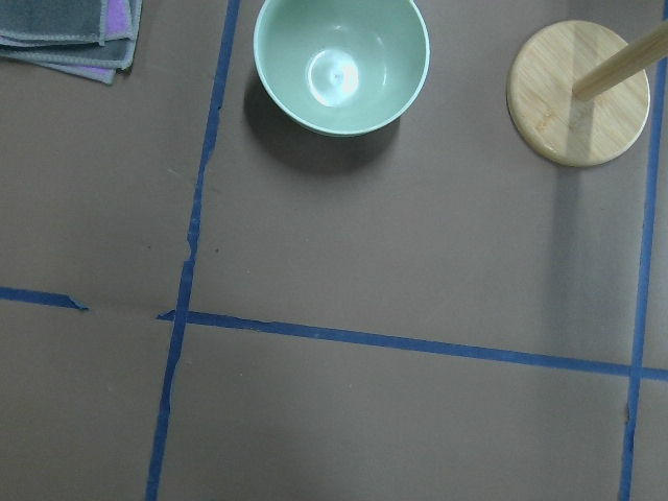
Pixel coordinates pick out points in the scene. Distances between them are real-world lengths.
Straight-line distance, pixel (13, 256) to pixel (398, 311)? It comes to 31.7 centimeters.
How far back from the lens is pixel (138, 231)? Depth: 39.6 centimeters.
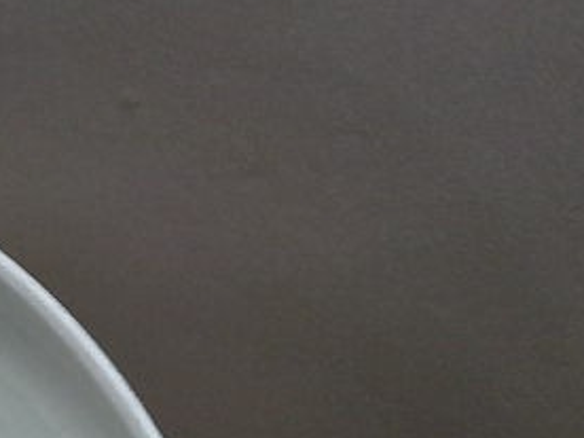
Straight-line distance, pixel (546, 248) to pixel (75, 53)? It comes to 9.8 centimeters.
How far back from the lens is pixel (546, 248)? Depth: 18.2 centimeters.
